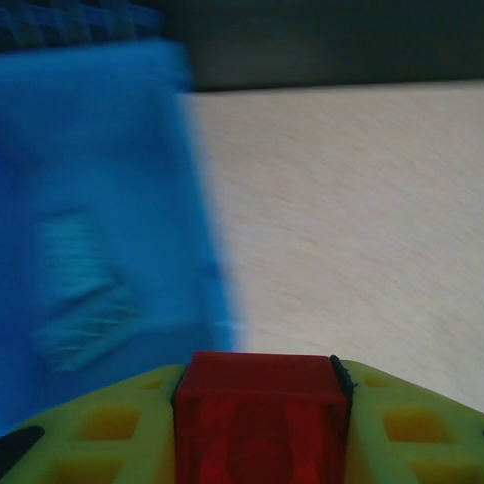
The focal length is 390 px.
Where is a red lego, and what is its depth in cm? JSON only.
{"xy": [260, 418], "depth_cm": 6.9}
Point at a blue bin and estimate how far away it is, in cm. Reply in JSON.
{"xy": [64, 153], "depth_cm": 33.5}
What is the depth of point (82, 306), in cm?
28.7
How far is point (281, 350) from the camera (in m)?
0.317
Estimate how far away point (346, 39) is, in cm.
36.7
